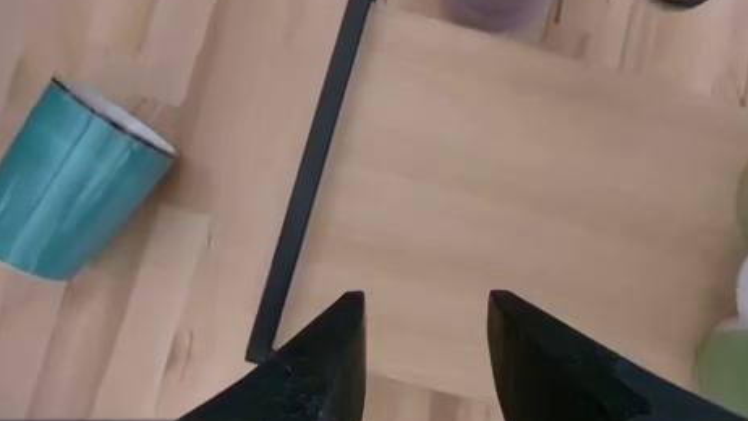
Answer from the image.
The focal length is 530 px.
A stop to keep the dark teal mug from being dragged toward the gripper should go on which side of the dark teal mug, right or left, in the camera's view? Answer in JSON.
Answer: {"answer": "right"}
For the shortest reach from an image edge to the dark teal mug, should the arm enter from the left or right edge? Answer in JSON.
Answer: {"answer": "left"}
